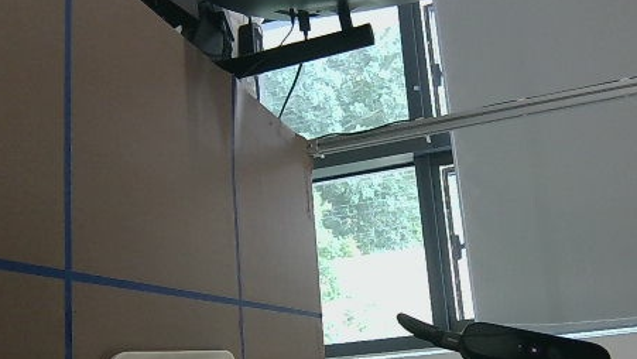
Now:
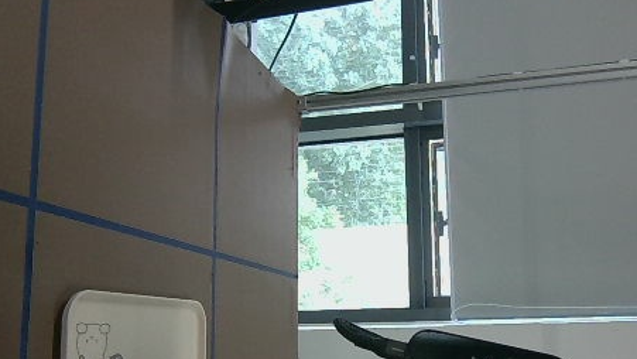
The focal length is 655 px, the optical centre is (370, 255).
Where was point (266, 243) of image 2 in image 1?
[289, 287]
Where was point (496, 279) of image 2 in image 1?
[518, 298]
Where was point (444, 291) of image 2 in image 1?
[467, 314]
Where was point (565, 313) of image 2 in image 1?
[591, 327]
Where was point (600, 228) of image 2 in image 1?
[618, 239]
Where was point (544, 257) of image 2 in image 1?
[564, 273]
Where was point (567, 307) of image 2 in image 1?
[591, 321]
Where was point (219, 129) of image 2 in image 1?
[236, 181]
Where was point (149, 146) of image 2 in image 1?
[171, 206]
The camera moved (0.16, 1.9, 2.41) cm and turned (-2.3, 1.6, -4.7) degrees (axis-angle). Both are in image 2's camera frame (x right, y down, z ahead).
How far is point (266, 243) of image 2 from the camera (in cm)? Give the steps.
Match in image 1: (289, 287)
Lens distortion: small
With the camera's turn undone = (289, 287) rotated by (2.3, -1.6, 4.7) degrees = (269, 253)
Disparity in y = 253 - 243 = 10 px
Pixels from centre = 253 - 255 = -2 px
Depth = (focal length × move down - pixels from centre × move ahead) / disparity = (655 × 1.9 - (-2) × 2.41) / 10 = (1244.5 - (-4.82)) / 10 = 1249.32 / 10 = 124.9 cm
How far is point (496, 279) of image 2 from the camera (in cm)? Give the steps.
Match in image 1: (518, 298)
Lens distortion: small
With the camera's turn undone = (518, 298) rotated by (2.3, -1.6, 4.7) degrees = (496, 283)
Disparity in y = 283 - 279 = 4 px, too small to triangulate
Estimated depth ≈ 248.8 cm
